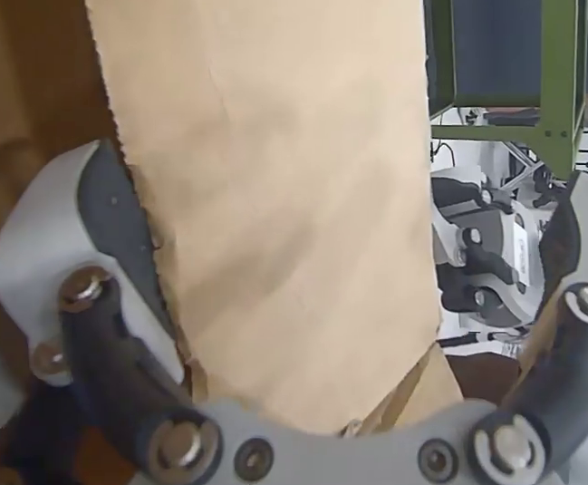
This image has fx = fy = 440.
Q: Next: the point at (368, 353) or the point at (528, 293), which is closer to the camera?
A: point at (368, 353)
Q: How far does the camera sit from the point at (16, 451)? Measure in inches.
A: 3.3
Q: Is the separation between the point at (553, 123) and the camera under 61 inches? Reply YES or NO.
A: YES.
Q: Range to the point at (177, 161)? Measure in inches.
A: 4.4
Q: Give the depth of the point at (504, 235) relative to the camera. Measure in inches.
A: 9.4
